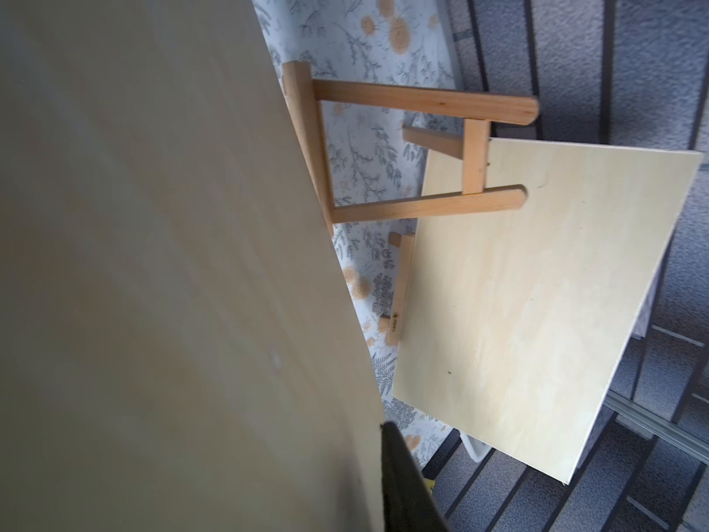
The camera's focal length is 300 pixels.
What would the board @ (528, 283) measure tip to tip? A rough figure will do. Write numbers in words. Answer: seventeen inches
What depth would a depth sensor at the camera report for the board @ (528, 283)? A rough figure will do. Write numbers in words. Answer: seventeen inches
